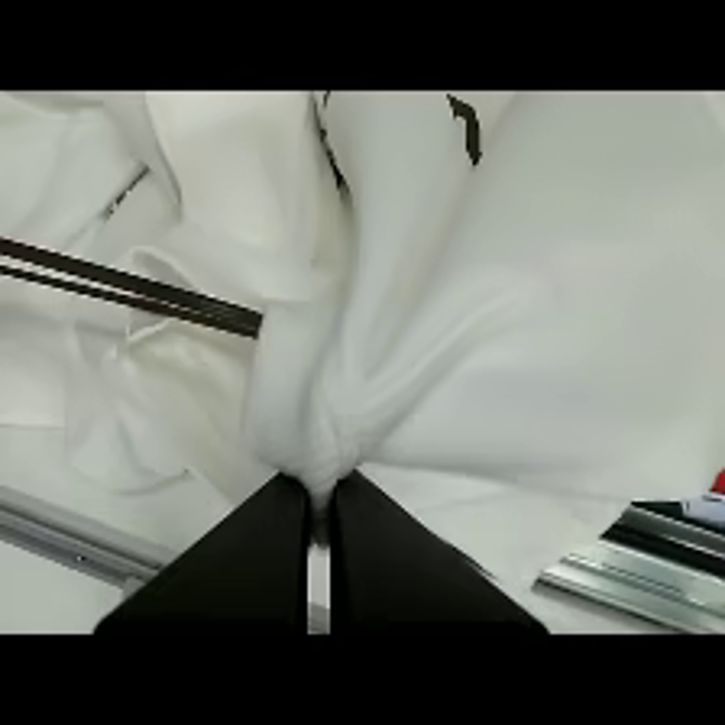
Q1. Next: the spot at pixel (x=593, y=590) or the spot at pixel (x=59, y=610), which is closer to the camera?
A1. the spot at pixel (x=593, y=590)

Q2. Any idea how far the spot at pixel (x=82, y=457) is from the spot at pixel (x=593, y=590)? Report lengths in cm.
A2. 35.1 centimetres

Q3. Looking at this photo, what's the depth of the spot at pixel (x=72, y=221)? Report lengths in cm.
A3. 48.7 centimetres

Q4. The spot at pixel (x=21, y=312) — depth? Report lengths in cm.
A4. 51.8 centimetres

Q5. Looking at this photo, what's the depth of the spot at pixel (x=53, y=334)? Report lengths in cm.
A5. 51.4 centimetres

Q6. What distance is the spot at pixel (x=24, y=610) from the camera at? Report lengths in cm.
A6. 58.7 centimetres

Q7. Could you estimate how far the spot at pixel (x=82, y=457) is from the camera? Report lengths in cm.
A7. 52.5 centimetres

